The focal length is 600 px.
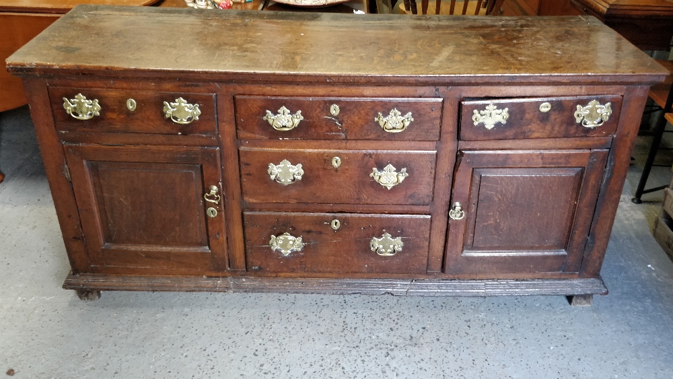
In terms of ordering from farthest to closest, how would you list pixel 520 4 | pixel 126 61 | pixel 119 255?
pixel 520 4 > pixel 119 255 > pixel 126 61

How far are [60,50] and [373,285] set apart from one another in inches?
44.8

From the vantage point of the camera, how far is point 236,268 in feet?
6.24

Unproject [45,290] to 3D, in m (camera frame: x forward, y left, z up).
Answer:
(2.01, 0.97, -0.34)

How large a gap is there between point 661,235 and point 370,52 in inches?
54.6

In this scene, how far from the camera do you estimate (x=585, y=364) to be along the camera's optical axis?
176 cm

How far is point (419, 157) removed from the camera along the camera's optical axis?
170 cm

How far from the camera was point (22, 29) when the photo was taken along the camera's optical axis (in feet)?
7.68

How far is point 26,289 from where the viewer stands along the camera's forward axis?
2.01 meters

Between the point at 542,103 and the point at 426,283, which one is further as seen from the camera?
the point at 426,283

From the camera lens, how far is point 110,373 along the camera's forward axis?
5.59 ft

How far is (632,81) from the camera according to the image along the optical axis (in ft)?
5.24

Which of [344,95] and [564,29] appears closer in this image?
[344,95]

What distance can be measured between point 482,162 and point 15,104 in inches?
74.4

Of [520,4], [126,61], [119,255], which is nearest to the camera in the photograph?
[126,61]

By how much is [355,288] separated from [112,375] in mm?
751

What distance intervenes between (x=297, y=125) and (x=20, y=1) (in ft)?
4.76

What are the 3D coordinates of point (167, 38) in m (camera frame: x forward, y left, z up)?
(1.77, 0.49, 0.44)

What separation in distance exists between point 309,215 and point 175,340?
556 mm

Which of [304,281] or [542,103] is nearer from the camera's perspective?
[542,103]

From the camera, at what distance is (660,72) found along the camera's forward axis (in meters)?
1.58

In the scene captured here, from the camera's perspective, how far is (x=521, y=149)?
1686 mm

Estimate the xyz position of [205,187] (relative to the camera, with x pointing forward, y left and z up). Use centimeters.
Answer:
(175, 38, 1)
